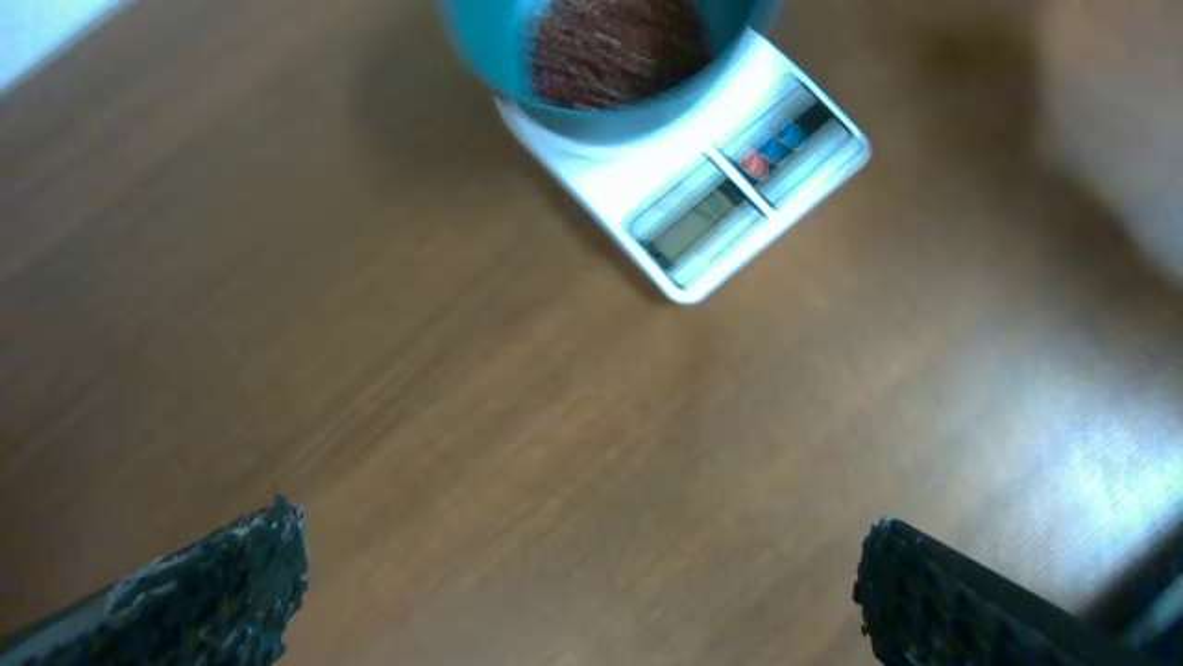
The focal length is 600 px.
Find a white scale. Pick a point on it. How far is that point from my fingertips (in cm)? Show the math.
Where the fingertips would meet: pixel (586, 546), depth ≈ 9.5 cm
White scale: pixel (695, 193), depth ≈ 35.8 cm
Forward = object depth − fingertip depth = 35.8 − 9.5 = 26.3 cm
Right of the fingertips ≈ 6.3 cm
Down from the fingertips ≈ -11.7 cm
Total distance = √(forward² + right² + down²) = √(26.3² + 6.3² + (-11.7)²) = 29.5 cm
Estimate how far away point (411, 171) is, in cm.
40.8
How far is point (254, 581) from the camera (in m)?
0.08
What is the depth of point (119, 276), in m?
0.42
